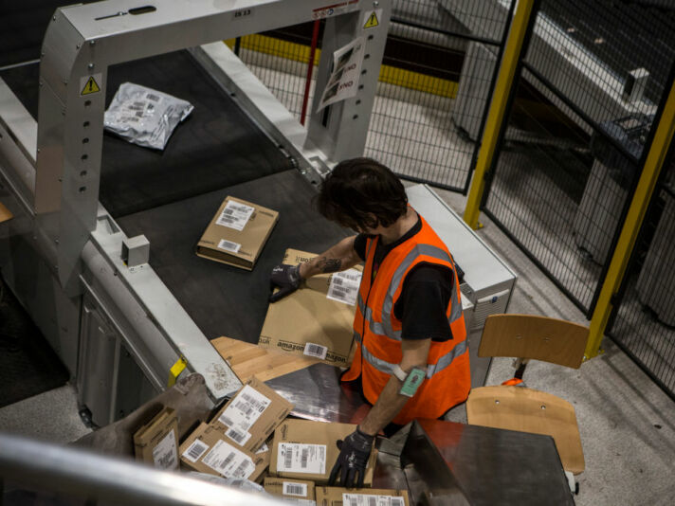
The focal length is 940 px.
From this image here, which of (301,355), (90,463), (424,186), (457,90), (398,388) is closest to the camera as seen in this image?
(90,463)

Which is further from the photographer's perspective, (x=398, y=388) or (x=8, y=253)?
(x=8, y=253)

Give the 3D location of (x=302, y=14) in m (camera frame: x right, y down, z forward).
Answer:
(-0.15, -1.02, 4.02)

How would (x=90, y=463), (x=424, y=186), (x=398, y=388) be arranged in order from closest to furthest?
(x=90, y=463) → (x=398, y=388) → (x=424, y=186)

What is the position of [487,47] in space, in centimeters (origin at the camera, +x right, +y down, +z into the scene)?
(99, -135, 616)

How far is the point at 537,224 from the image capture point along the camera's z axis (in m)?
6.16

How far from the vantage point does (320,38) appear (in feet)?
22.8

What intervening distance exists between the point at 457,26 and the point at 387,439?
382 cm

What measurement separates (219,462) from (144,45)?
1633mm

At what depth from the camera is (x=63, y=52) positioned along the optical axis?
3.57 m

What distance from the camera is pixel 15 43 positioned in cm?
538

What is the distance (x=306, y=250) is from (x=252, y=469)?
4.75ft

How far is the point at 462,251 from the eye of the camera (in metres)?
4.57

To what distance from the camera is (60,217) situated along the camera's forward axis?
4.13 metres

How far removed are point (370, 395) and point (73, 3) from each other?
10.8ft

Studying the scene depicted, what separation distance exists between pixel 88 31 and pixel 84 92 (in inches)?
9.8

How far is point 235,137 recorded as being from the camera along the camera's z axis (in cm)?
510

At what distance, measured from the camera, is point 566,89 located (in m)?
5.72

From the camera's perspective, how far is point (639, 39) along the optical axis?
5.44m

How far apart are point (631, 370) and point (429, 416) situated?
2.31m

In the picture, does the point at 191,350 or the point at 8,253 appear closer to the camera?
the point at 191,350

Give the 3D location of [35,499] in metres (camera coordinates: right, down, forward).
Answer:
(-0.91, 0.74, 2.80)
